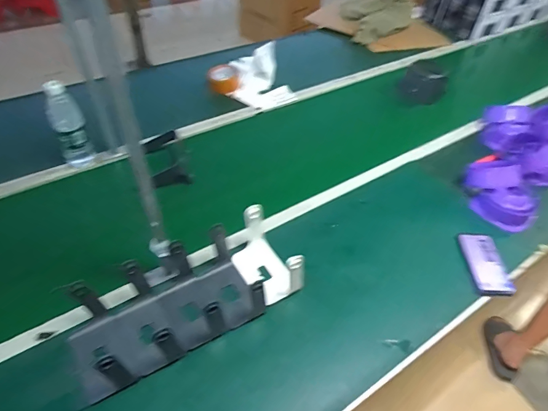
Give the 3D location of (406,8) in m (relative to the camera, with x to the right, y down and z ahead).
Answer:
(0.635, -0.946, 1.851)

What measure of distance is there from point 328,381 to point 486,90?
237.6 cm

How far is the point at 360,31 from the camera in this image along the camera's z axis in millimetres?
1713

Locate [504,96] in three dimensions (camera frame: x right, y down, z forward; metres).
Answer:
(1.481, -0.702, 2.472)

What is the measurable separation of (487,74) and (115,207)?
7.045ft

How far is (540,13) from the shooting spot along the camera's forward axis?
2.120 metres

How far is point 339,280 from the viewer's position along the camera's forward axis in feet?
2.778

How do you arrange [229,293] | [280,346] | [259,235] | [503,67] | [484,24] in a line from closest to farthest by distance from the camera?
[280,346]
[229,293]
[259,235]
[484,24]
[503,67]

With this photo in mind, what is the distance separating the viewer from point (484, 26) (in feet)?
5.938

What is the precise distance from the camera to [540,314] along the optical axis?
1381 millimetres

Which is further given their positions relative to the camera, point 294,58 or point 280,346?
point 294,58

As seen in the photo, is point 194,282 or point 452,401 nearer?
point 194,282

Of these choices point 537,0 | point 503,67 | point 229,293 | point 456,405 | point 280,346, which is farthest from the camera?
point 503,67

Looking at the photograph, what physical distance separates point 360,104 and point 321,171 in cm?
30.4

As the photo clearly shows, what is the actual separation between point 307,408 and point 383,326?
22.5cm

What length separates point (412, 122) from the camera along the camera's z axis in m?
1.762

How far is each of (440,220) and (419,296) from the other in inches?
10.59

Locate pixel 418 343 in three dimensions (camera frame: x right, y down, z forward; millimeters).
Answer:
(280, 268, 741)

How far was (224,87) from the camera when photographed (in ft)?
4.558

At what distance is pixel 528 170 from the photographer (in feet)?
3.629

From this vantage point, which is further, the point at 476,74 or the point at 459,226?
the point at 476,74

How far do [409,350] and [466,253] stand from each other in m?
0.296

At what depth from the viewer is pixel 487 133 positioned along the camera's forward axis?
3.970 feet
